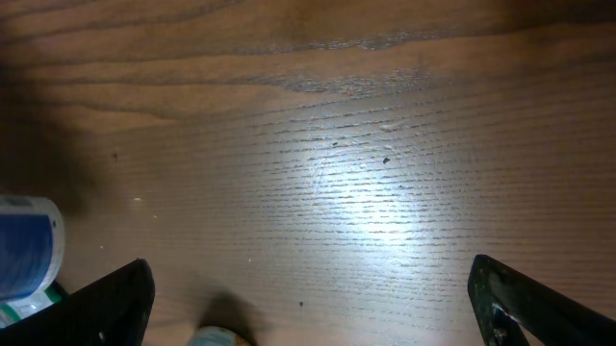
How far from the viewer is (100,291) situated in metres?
0.074

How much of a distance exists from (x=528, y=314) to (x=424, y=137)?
97 mm

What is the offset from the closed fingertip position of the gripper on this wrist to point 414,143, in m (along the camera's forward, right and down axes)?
(0.061, 0.055, -0.049)

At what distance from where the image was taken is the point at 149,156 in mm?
204

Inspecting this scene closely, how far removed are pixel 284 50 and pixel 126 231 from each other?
194 millimetres

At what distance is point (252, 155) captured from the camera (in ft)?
0.602

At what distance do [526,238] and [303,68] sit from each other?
0.482 ft

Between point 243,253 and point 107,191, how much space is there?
0.370 ft

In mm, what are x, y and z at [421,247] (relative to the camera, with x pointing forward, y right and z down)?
(183, 68, 45)

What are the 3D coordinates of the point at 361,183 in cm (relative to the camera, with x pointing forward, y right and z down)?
(17.4, 3.1, 0.6)

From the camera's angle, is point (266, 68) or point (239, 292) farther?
point (239, 292)

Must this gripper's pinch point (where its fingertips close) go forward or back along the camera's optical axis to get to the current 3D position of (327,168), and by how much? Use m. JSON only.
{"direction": "forward", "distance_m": 0.080}

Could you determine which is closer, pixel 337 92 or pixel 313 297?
pixel 337 92

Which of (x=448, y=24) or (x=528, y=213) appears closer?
(x=448, y=24)

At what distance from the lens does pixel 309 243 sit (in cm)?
20.4

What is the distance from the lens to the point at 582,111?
0.131m

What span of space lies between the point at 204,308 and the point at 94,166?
0.145m

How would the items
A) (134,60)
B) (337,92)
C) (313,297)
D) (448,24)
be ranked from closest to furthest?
(448,24)
(337,92)
(134,60)
(313,297)

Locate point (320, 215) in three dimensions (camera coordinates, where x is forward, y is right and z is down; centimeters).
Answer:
(19.1, 0.9, 2.7)

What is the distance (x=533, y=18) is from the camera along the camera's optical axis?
0.121 meters

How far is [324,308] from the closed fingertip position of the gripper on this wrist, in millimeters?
150

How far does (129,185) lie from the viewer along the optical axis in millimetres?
222

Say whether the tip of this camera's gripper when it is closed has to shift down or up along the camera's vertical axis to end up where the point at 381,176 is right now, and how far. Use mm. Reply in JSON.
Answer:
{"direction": "up", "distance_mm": 32}

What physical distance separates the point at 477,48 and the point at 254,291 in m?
0.213

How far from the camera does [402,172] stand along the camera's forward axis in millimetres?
165

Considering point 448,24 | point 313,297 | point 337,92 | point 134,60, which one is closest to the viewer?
point 448,24

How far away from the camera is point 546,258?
16.6 centimetres
